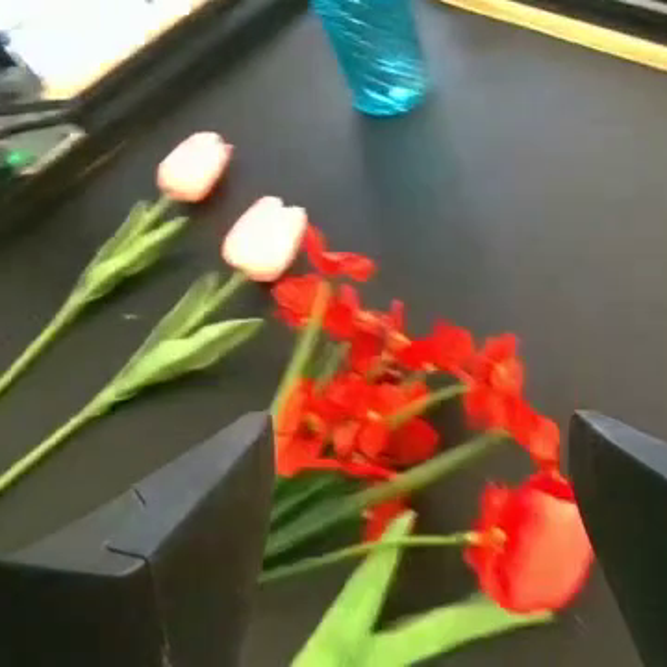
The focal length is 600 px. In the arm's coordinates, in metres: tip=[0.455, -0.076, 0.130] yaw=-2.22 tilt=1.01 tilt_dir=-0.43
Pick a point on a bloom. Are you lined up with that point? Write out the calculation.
Bloom: pixel (528, 554)
Where the gripper would land if lowered straight down: (518, 571)
Error right in the image ≈ 0.004 m
Error up in the image ≈ 0.004 m
Image right, in the arm's axes = (cos(yaw), sin(yaw)) = (cos(-2.22), sin(-2.22)) = (-0.605, -0.797)
Image up, in the arm's axes = (-sin(yaw), cos(yaw)) = (0.797, -0.605)
Move = error right * image right + error up * image up = 0.004 * (-0.605, -0.797) + 0.004 * (0.797, -0.605) = (0.001, -0.006) m
Goal = tip + move = (0.455, -0.076) + (0.001, -0.006) = (0.456, -0.082) m
Length of the move = sqrt(0.001^2 + (-0.006)^2) = 0.006 m
Lined up (within 0.02 m)? 0.006 < 0.02, so yes
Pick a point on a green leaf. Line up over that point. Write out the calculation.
Green leaf: pixel (430, 632)
Where the gripper would land if lowered straight down: (518, 571)
Error right in the image ≈ -0.035 m
Error up in the image ≈ -0.012 m
Image right, in the arm's axes = (cos(yaw), sin(yaw)) = (cos(-2.22), sin(-2.22)) = (-0.605, -0.797)
Image up, in the arm's axes = (-sin(yaw), cos(yaw)) = (0.797, -0.605)
Move = error right * image right + error up * image up = -0.035 * (-0.605, -0.797) + (-0.012) * (0.797, -0.605) = (0.012, 0.035) m
Goal = tip + move = (0.455, -0.076) + (0.012, 0.035) = (0.467, -0.041) m
Length of the move = sqrt(0.012^2 + 0.035^2) = 0.037 m
Already lined up (within 0.02 m)? 0.037 >= 0.02, so no
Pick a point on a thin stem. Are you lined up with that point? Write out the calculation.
Thin stem: pixel (76, 304)
Where the gripper would land if lowered straight down: (518, 571)
Error right in the image ≈ -0.243 m
Error up in the image ≈ 0.175 m
Image right, in the arm's axes = (cos(yaw), sin(yaw)) = (cos(-2.22), sin(-2.22)) = (-0.605, -0.797)
Image up, in the arm's axes = (-sin(yaw), cos(yaw)) = (0.797, -0.605)
Move = error right * image right + error up * image up = -0.243 * (-0.605, -0.797) + 0.175 * (0.797, -0.605) = (0.286, 0.088) m
Goal = tip + move = (0.455, -0.076) + (0.286, 0.088) = (0.741, 0.012) m
Length of the move = sqrt(0.286^2 + 0.088^2) = 0.299 m
Lined up (within 0.02 m)? 0.299 >= 0.02, so no
